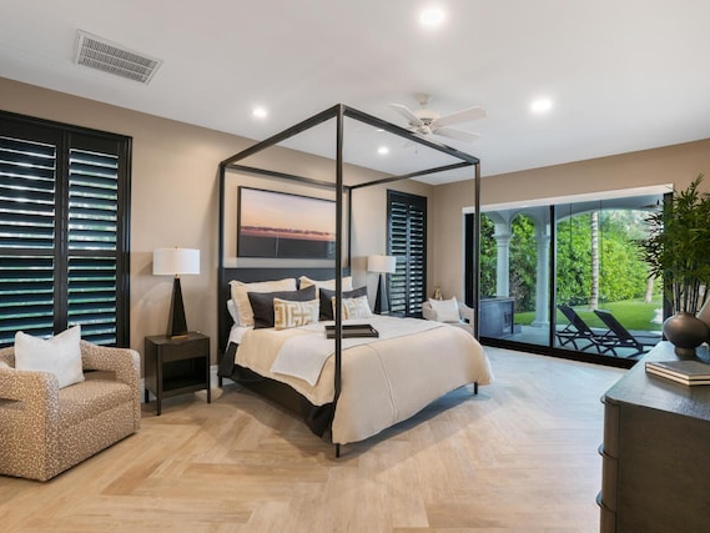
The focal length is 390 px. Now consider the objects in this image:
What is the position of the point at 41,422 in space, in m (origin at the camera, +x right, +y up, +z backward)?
(-1.87, -0.93, -2.38)

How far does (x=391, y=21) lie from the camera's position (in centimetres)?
229

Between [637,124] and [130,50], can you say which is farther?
[637,124]

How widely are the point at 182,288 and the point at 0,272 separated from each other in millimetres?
1368

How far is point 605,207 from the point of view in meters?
5.17

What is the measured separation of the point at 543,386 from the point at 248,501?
10.8ft

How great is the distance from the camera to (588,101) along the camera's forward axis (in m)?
3.32

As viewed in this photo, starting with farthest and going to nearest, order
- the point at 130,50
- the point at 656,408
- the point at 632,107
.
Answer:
the point at 632,107 → the point at 130,50 → the point at 656,408

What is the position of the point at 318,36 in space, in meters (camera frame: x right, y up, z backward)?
(-0.23, 1.45, -2.47)

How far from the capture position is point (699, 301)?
4.04 m

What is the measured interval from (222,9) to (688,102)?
378 cm

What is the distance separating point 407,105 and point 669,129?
9.15ft

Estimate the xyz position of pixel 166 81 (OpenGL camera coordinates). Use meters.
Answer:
(-1.49, 1.46, -3.12)

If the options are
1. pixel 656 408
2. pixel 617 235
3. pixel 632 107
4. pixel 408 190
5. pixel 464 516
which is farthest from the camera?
pixel 408 190

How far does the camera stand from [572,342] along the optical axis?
5466 mm

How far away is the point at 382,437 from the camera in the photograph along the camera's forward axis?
9.85 feet

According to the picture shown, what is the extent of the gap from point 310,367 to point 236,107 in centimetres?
244

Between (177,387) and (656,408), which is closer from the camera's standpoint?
(656,408)

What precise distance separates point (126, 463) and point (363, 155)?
4017 millimetres

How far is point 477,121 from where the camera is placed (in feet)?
12.6

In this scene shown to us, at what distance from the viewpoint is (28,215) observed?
3182mm

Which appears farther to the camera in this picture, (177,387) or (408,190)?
(408,190)

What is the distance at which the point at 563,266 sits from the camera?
5.55 metres
